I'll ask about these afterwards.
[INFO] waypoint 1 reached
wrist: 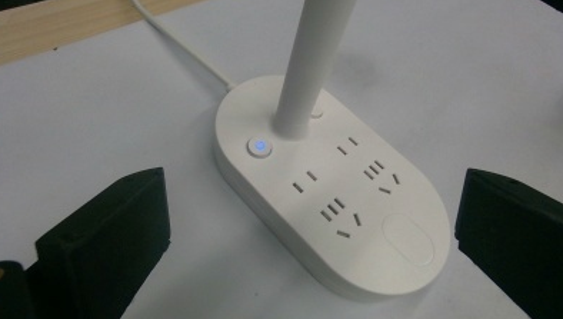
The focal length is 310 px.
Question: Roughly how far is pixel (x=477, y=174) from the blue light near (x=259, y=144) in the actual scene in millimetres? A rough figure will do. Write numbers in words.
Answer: one hundred thirty-five millimetres

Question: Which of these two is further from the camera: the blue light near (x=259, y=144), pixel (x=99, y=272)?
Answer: the blue light near (x=259, y=144)

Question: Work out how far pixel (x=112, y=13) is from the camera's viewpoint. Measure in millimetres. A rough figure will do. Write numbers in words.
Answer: three hundred eight millimetres

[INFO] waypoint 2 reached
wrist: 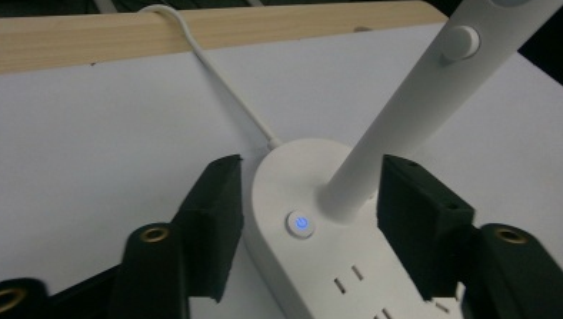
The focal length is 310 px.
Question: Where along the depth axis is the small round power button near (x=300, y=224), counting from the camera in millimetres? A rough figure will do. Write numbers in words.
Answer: one hundred sixty-four millimetres

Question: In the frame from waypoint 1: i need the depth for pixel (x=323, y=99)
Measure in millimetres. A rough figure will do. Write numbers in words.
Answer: two hundred thirty-four millimetres

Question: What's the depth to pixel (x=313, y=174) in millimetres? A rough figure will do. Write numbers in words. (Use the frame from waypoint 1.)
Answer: one hundred ninety-eight millimetres

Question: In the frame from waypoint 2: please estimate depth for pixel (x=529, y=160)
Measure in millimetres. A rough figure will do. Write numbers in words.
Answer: three hundred twenty millimetres

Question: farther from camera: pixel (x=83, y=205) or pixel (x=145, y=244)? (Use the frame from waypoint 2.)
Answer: pixel (x=83, y=205)

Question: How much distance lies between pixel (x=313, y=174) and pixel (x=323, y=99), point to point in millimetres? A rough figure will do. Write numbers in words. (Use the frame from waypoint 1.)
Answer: sixty-six millimetres

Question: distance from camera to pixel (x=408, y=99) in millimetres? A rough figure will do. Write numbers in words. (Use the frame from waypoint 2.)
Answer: one hundred thirteen millimetres

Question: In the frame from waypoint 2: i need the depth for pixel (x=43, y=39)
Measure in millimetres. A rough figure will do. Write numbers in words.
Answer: two hundred fifty-seven millimetres

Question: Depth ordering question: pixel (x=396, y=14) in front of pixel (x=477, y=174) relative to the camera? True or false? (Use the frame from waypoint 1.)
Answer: false

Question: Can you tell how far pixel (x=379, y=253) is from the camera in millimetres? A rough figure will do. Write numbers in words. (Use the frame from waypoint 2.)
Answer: one hundred seventy millimetres

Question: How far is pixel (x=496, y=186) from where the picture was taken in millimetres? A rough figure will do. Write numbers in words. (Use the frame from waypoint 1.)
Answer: seventy-seven millimetres

